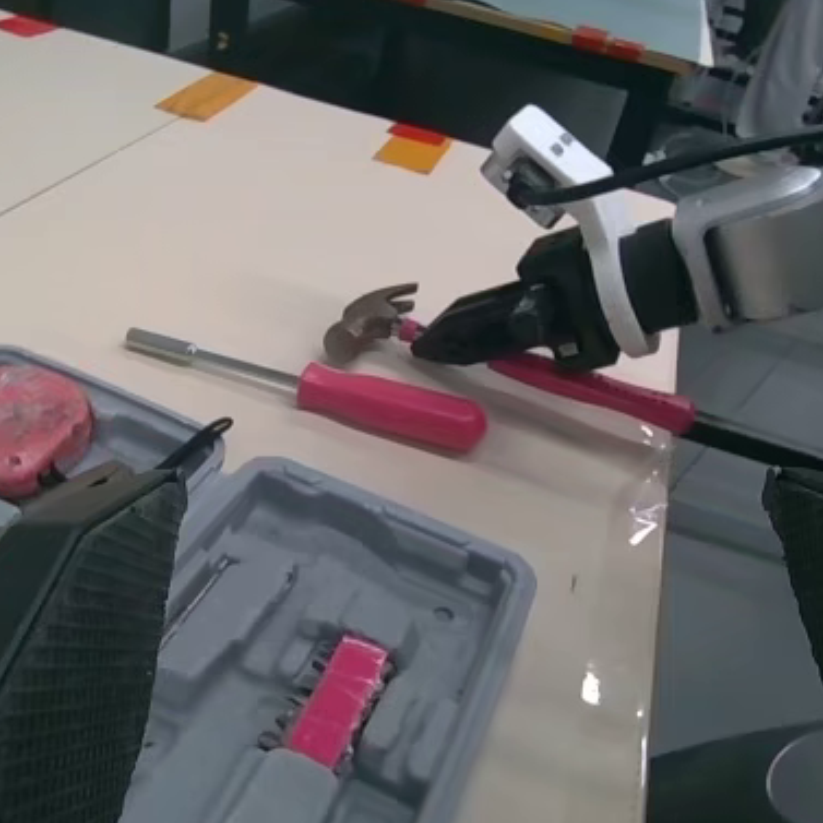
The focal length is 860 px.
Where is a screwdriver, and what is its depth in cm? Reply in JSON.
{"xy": [413, 413], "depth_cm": 38.2}
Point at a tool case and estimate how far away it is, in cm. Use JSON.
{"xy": [313, 581], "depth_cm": 29.7}
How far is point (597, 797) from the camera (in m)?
0.27
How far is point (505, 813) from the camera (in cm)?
25.6
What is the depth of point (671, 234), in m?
0.37
